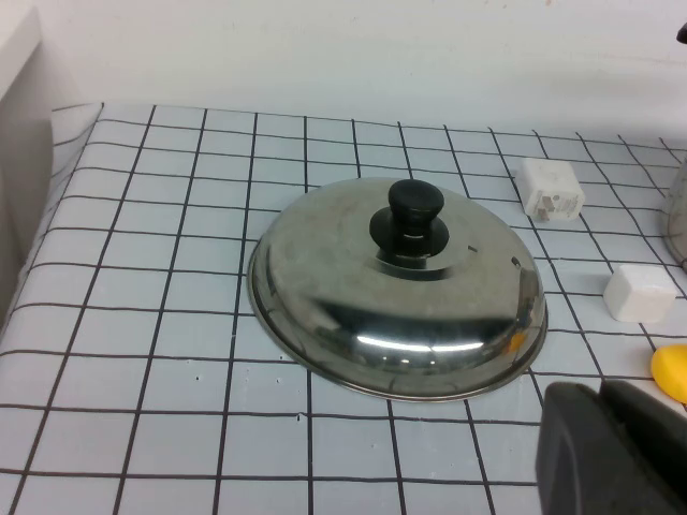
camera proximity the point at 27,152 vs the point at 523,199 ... the point at 523,199
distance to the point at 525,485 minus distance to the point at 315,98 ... -32 cm
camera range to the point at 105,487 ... 34 cm
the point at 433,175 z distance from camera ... 63 cm
